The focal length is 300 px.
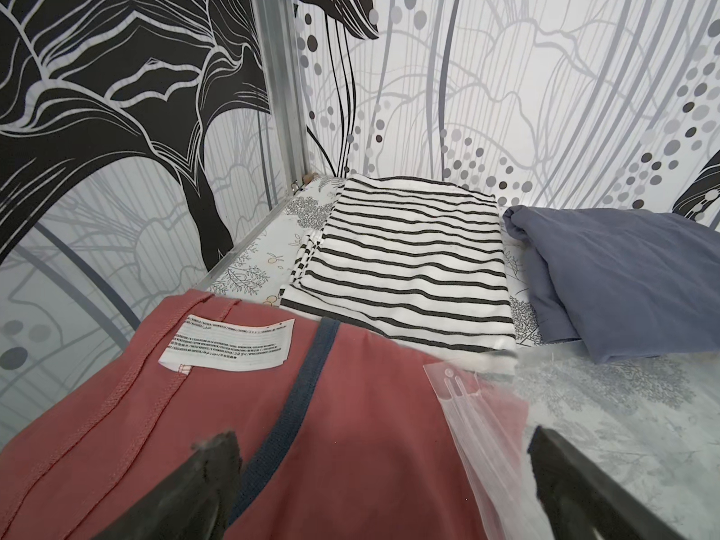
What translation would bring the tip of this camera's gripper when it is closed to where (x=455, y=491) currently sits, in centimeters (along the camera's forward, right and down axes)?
(4.9, 4.0, 5.0)

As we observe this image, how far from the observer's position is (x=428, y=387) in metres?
0.18

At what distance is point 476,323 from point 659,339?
5.04 inches

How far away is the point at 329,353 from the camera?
0.20 meters

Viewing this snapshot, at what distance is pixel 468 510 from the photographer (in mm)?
137

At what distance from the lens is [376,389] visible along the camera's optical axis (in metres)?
0.18

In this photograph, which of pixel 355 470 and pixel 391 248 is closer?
pixel 355 470

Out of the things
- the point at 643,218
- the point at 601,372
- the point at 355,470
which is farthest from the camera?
the point at 643,218

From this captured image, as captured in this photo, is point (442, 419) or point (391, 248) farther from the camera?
point (391, 248)

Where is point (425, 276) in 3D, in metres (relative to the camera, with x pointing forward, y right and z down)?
(0.280, 0.062, 0.006)

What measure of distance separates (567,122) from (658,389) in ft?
0.89

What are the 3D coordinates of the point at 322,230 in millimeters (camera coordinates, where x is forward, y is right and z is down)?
(338, -40, -40)

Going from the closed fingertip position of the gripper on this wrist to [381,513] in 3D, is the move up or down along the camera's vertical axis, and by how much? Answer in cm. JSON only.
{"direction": "down", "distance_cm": 5.6}

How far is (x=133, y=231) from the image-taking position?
26.7 centimetres

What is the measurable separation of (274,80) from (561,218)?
372 millimetres

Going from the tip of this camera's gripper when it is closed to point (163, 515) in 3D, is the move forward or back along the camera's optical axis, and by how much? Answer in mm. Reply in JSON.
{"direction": "back", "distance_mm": 28}

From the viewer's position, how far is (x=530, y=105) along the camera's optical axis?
0.34m

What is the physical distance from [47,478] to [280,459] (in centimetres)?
11.4

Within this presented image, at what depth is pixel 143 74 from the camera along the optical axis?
0.816 feet

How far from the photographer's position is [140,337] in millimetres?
211

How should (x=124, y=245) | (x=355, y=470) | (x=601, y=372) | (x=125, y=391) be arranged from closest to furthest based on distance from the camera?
(x=355, y=470) → (x=125, y=391) → (x=601, y=372) → (x=124, y=245)

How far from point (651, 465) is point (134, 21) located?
0.45 meters

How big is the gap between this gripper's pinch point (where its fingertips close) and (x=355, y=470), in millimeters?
72

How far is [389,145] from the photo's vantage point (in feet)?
1.36

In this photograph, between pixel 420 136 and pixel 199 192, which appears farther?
pixel 420 136

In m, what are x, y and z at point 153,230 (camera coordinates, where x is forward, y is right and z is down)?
(0.284, -0.183, -0.033)

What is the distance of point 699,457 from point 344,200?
1.204ft
